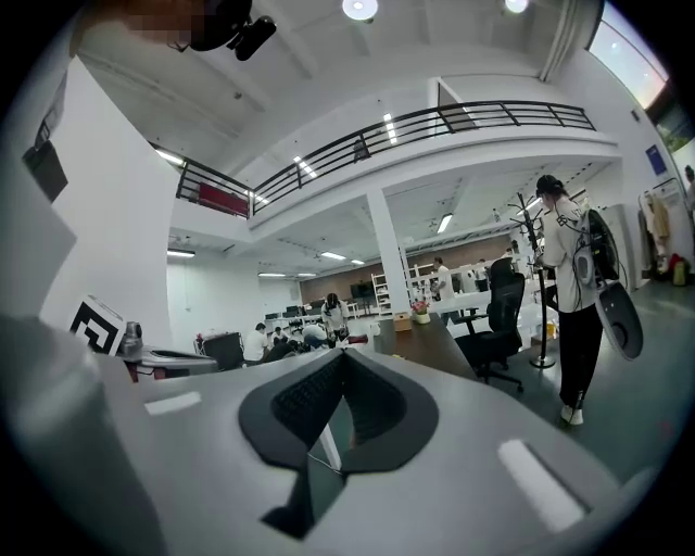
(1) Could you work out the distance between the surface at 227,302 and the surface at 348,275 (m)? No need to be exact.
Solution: 3.8
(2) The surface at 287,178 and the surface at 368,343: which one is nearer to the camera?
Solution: surface at 368,343
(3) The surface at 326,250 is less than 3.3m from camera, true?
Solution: no
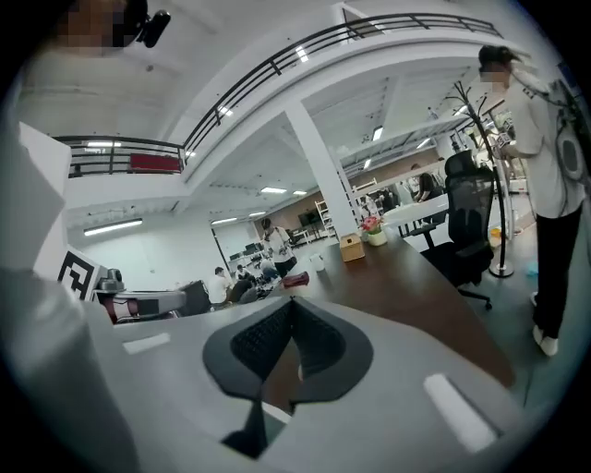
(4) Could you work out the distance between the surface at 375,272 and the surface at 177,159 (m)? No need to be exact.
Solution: 3.7
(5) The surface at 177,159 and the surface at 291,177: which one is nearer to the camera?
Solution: surface at 177,159
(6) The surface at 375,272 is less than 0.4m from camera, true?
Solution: no
